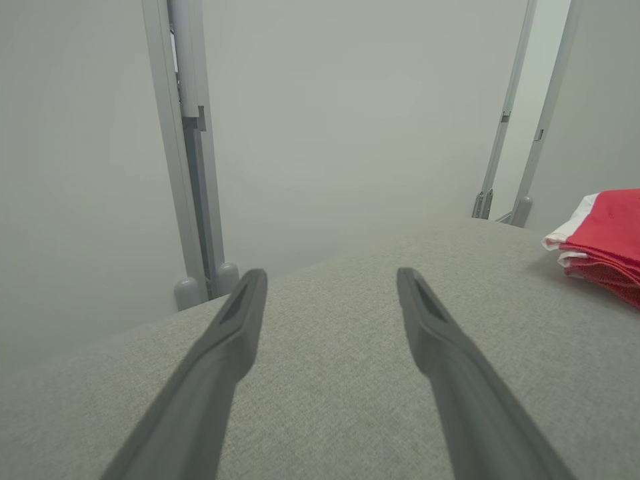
Farther one, the point at column 518, row 183 or the point at column 325, row 399? point at column 518, row 183
Estimate depth: the point at column 357, row 435. (Unit: mm) Just the number. 164
2000 millimeters: is the point at column 397, row 92 farther than that from the camera? (Y/N) N
From where the camera sits, does the point at column 237, row 102 lie nearer than the point at column 41, row 261? (Y/N) N
What depth would a depth sensor at the camera report for the point at column 454, row 74, in mm? Just the number. 824
What's the spatial distance between the point at column 518, row 183 and the point at column 357, row 435, in mm? Just the number. 1247
